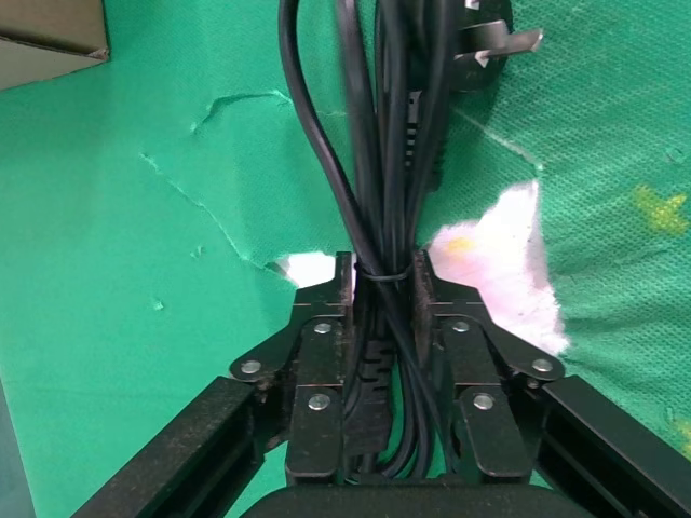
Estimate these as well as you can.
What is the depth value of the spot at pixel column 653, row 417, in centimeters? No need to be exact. 15 centimeters
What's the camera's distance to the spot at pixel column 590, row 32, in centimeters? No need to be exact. 14 centimeters
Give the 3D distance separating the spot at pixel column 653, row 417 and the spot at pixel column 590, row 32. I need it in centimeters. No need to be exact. 13 centimeters
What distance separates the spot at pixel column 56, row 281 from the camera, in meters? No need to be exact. 0.29 meters
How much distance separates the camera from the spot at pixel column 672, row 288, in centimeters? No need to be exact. 15 centimeters
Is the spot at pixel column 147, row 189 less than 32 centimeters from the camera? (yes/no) yes
